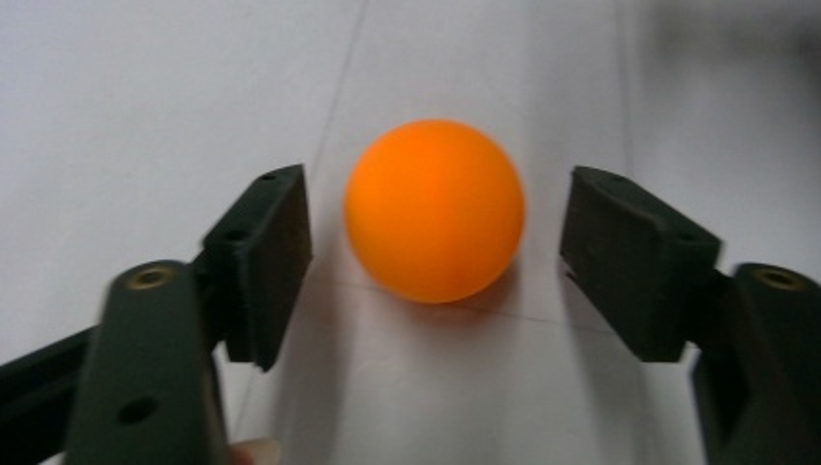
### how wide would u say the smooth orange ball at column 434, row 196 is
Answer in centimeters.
~3.7 centimetres

